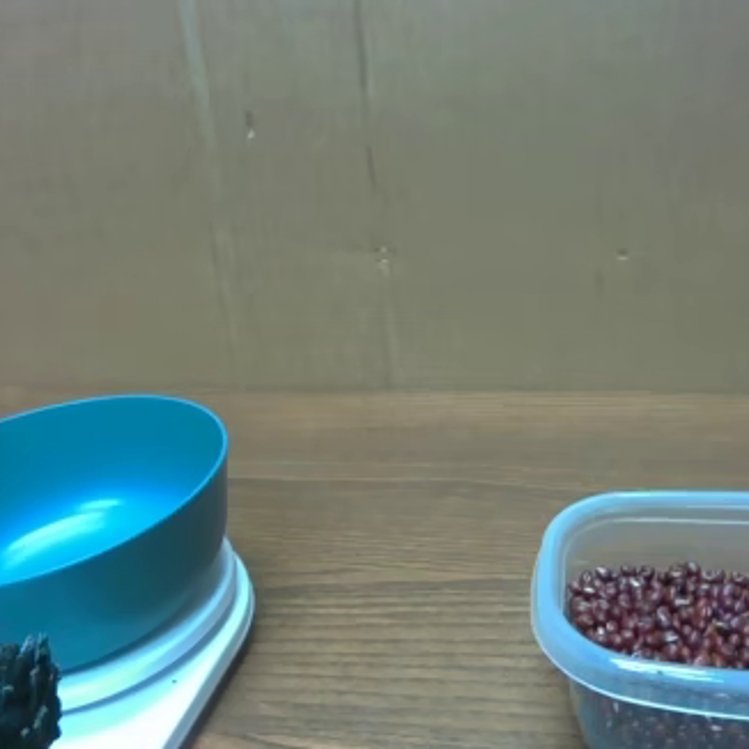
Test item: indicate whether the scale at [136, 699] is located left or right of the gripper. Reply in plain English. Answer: Left!
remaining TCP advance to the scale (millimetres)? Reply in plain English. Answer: The scale is 161 mm ahead.
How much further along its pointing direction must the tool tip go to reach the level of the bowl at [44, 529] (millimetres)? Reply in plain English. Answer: Close to 262 mm.
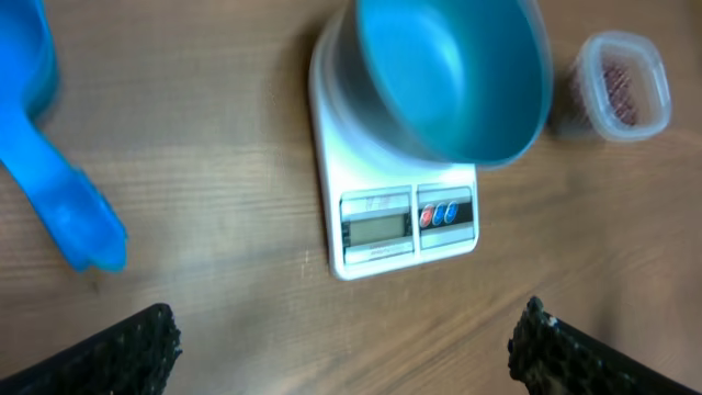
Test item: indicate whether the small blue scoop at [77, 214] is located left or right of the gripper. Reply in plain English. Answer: Left!
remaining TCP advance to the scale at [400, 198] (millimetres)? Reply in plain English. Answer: The scale is 194 mm ahead.
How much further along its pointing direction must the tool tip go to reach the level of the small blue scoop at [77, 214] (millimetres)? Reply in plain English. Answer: Close to 75 mm.
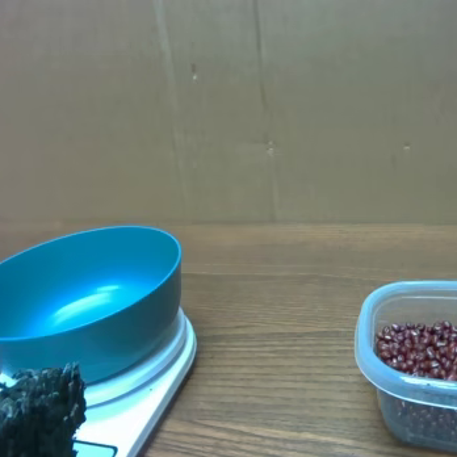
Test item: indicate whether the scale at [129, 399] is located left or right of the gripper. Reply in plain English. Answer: Left!
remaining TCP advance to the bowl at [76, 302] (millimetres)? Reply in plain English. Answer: The bowl at [76, 302] is 261 mm ahead.
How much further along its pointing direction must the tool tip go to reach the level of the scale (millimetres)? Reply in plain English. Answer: Close to 162 mm.
